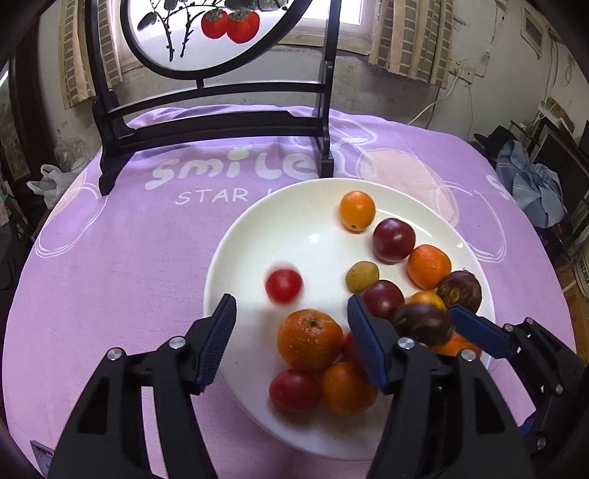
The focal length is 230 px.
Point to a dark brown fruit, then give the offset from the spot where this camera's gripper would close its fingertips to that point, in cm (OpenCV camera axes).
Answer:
[459,290], offset (13.3, 0.3, 0.8)

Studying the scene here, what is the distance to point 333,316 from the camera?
17.3cm

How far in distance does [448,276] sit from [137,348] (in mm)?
269

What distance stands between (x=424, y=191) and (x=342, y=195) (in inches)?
5.50

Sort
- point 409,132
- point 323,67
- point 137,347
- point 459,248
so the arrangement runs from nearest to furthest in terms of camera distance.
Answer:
1. point 137,347
2. point 459,248
3. point 323,67
4. point 409,132

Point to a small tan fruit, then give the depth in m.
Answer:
[362,275], 0.169 m

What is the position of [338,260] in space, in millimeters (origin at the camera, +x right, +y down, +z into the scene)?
(44, 17, 204)

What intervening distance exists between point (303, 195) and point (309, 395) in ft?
0.581

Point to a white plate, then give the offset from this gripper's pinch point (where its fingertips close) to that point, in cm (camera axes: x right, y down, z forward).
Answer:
(257, 228), offset (-2.9, -4.7, 6.8)

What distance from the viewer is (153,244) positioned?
20.4 centimetres

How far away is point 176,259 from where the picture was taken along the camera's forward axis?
19.7cm

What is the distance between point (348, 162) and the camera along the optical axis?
0.309m

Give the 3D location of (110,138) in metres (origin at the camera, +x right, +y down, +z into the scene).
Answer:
(-0.293, -0.168, 0.250)

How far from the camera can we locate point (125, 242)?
0.203 m

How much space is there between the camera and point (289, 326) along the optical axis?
0.440 ft

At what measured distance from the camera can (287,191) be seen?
0.219m

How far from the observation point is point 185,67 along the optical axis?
212mm

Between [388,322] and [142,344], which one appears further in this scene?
[142,344]

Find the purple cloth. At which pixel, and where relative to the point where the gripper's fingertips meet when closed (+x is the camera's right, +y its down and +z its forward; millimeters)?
(110, 276), offset (-186, 1, 46)

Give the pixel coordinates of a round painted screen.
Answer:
(198,33)

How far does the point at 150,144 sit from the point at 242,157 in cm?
16.1

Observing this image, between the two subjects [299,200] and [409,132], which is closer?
[299,200]

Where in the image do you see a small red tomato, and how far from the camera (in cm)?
[283,285], 16.4 cm
